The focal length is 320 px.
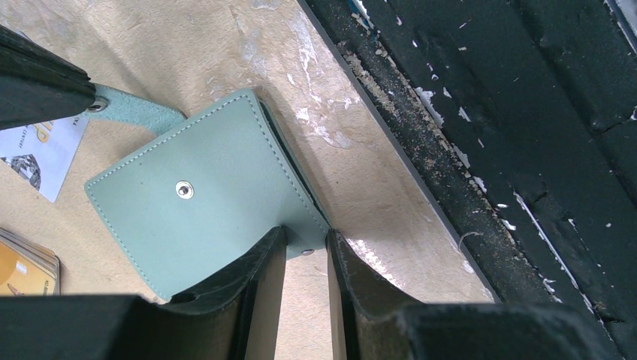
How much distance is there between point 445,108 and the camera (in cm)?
12.0

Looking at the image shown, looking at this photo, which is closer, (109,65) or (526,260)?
(526,260)

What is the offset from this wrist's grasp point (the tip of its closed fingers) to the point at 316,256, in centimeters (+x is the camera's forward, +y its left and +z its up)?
(1.4, -0.5, -1.3)

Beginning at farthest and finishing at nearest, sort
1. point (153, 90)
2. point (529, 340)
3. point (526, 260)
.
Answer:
point (153, 90)
point (526, 260)
point (529, 340)

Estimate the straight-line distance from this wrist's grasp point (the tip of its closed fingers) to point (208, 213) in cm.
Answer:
4.7

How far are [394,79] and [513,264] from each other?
0.312ft

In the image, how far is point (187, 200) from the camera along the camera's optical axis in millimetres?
151

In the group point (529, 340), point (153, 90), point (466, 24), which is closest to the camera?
point (529, 340)

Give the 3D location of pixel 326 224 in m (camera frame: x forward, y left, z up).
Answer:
(0.148, -0.001, -0.019)

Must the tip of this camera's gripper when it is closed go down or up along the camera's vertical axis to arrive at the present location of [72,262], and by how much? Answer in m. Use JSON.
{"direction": "down", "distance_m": 0.030}

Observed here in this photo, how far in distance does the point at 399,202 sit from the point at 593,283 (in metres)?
0.082

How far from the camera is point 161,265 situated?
165 mm

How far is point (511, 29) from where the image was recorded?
4.18 inches

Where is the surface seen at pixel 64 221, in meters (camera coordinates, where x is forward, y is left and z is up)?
(0.205, 0.167, -0.025)

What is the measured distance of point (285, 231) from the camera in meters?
0.147

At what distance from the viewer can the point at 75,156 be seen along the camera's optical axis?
0.184 metres

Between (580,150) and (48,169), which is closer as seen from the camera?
(580,150)

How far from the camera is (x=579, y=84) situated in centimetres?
10.6

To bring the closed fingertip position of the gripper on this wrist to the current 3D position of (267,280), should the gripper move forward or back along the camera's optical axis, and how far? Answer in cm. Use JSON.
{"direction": "back", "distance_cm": 5.9}

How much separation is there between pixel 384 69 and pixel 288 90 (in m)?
0.041

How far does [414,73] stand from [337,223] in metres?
0.074

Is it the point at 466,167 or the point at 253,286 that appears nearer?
the point at 253,286

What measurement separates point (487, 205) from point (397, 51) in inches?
2.75

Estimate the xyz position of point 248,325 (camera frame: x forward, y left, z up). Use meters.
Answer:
(0.065, 0.015, -0.029)

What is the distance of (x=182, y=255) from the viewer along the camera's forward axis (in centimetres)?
16.1

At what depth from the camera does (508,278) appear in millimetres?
151

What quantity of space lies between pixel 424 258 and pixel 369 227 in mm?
29
